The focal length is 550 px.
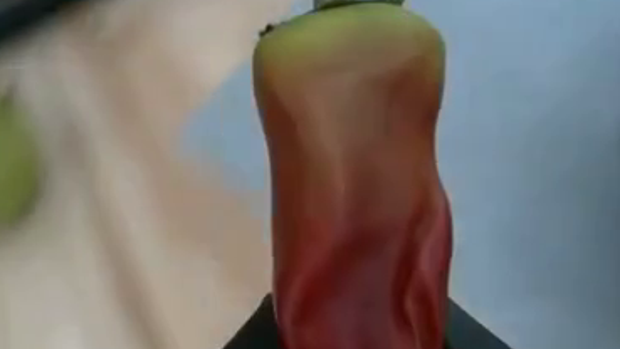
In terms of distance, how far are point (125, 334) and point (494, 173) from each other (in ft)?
0.683

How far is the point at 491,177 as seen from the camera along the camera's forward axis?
289 millimetres

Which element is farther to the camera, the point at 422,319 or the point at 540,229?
the point at 540,229

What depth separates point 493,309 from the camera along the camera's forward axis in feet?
0.851

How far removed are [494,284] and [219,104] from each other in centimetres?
18.2

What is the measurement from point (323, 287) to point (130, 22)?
1.096 ft

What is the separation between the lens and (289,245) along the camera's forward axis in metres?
0.076

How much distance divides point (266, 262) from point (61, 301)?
11.3cm

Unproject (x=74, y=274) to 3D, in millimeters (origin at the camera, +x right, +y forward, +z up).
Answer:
(-129, 288, -54)

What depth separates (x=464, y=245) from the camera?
0.900ft

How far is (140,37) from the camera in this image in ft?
1.168

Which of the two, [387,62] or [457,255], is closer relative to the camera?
[387,62]

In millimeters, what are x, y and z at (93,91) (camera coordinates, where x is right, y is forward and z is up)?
(-136, 342, 52)

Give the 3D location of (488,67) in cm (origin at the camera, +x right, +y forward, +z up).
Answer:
(9.9, 31.8, 5.9)

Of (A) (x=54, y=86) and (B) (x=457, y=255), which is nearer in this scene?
(B) (x=457, y=255)

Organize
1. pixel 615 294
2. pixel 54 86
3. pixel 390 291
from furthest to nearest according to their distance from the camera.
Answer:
pixel 54 86
pixel 615 294
pixel 390 291

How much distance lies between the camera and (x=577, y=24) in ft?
1.065

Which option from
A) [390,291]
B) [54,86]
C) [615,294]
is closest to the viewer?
[390,291]

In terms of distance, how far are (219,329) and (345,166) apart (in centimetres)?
21.4

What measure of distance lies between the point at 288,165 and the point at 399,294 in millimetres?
23

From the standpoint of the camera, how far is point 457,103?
31.0cm

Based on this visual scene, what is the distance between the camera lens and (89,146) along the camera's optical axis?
32.4 centimetres

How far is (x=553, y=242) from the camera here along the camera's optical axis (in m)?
0.271
